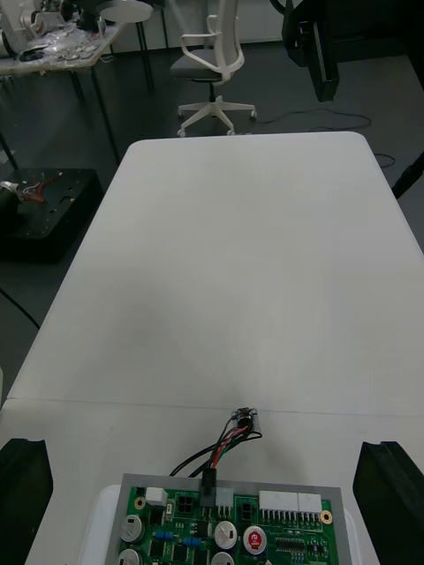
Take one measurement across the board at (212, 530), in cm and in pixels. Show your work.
Actual size ≈ 15.5 cm
Edge pixels: (143, 526), (334, 537)
Apparent size = √((334 - 143)² + (537 - 526)²) = 191 px
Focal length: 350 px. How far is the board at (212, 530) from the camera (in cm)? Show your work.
Depth = focal length · actual size / apparent size = 350 · 15.5 / 191 = 28.4 cm
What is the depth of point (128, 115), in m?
3.12
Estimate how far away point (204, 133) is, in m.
2.80
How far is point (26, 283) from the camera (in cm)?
182.8
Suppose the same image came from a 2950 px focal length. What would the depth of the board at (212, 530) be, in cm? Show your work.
Depth = focal length · actual size / apparent size = 2950 · 15.5 / 191 = 239.4 cm
